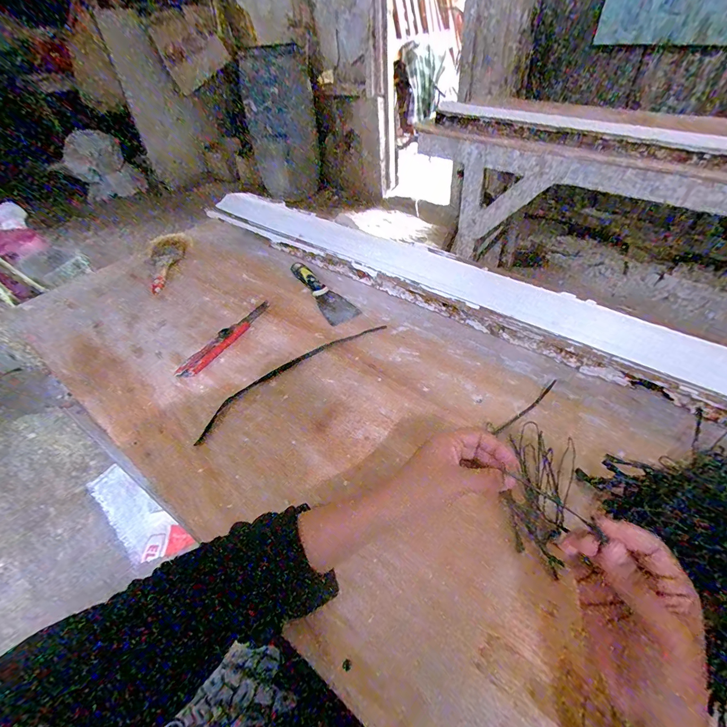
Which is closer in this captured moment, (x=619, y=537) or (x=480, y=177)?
(x=619, y=537)

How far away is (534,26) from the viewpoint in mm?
1554

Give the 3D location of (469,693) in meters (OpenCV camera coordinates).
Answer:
(0.084, 0.262, 0.295)

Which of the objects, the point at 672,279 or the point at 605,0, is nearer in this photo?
the point at 605,0

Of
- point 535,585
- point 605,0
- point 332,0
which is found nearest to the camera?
point 535,585

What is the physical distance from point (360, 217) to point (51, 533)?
7.794 feet

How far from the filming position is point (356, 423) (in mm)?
479

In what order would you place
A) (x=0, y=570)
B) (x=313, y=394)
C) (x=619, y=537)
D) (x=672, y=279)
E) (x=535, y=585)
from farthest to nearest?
(x=672, y=279), (x=0, y=570), (x=313, y=394), (x=535, y=585), (x=619, y=537)

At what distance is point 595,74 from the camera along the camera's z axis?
168.8cm

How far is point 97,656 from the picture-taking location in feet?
0.911

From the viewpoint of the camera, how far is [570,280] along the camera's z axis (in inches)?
83.46

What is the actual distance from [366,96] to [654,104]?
155.5 centimetres

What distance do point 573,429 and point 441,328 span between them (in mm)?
238

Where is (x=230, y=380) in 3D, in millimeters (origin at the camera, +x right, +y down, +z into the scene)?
(-191, 24, 533)

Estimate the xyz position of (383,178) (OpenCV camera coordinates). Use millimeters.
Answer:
(141, -1313, 2637)

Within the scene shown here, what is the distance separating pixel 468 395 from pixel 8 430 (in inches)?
76.59

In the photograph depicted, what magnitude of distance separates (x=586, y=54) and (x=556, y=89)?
0.157 meters

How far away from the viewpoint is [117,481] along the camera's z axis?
4.213ft

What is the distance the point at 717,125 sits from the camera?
149.5 centimetres

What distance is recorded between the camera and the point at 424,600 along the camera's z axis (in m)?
0.341

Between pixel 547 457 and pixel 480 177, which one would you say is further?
pixel 480 177

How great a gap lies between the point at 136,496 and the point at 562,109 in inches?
95.60

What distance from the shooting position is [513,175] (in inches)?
48.65
